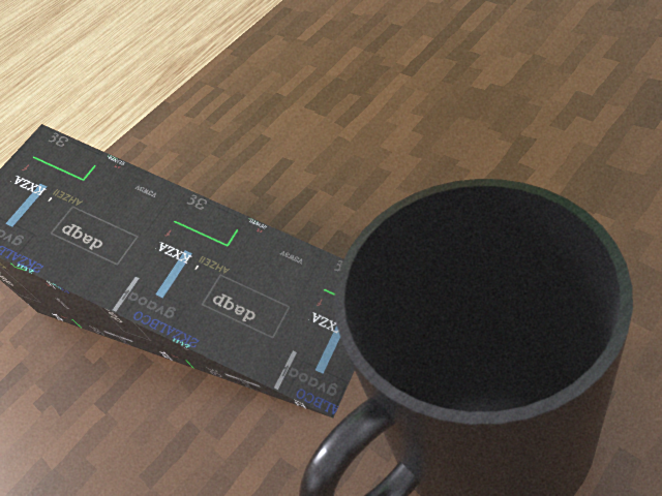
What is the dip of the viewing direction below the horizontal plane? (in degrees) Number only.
50
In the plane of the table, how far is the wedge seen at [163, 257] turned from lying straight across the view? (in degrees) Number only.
25
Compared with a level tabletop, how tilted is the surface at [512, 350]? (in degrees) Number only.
0
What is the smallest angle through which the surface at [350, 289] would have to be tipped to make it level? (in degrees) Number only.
89
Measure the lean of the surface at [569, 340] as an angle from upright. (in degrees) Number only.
0
